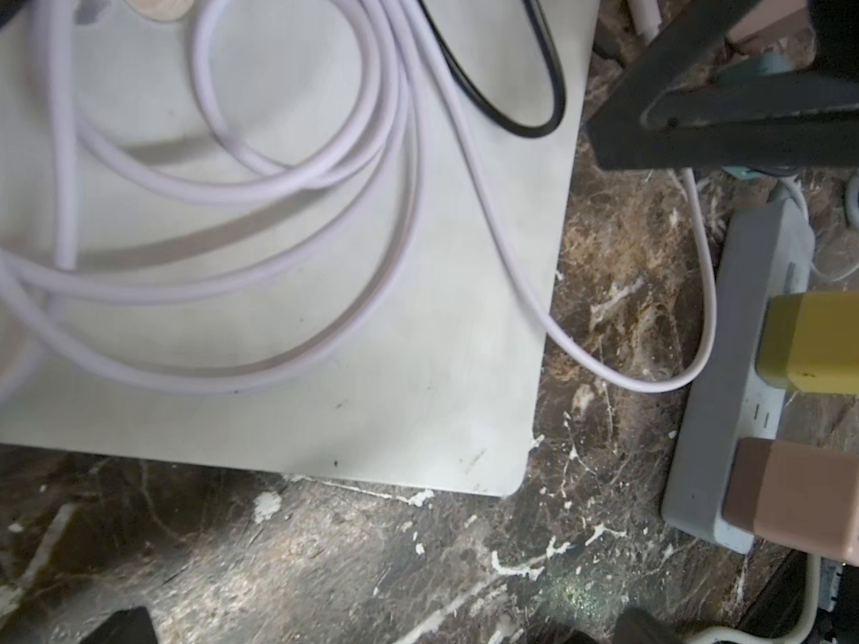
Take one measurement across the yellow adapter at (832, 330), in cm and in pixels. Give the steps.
Actual size: about 4.3 cm
Edges: (832, 292), (832, 393)
Size in pixels = 393 - 292 = 101 px
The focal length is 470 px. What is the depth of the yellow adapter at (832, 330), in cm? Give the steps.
Depth = focal length * actual size / size in pixels = 470 * 4.3 / 101 = 20.0 cm
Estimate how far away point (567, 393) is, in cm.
20.4
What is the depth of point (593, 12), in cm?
18.6
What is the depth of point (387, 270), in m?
0.141
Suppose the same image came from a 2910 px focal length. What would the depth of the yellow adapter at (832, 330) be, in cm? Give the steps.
Depth = focal length * actual size / size in pixels = 2910 * 4.3 / 101 = 123.9 cm
